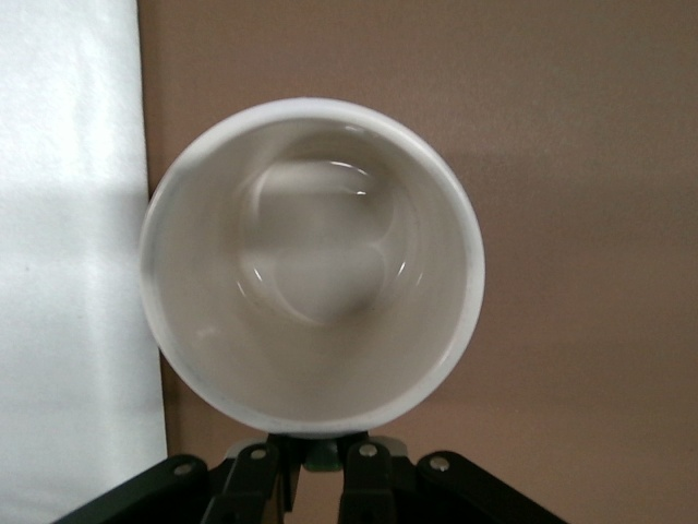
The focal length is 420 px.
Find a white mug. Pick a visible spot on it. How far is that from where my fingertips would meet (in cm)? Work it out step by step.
Where the fingertips would meet: at (323, 417), depth ≈ 16.4 cm
White mug: at (313, 255), depth ≈ 19.6 cm
Ahead = object depth − fingertip depth = 19.6 − 16.4 = 3.2 cm
Right of the fingertips ≈ -0.7 cm
Down from the fingertips ≈ -6.3 cm
Straight-line distance = √(ahead² + right² + down²) = √(3.2² + (-0.7)² + (-6.3)²) = 7.1 cm
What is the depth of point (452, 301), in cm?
13.2
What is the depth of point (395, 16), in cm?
18.4
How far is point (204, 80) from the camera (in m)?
0.189
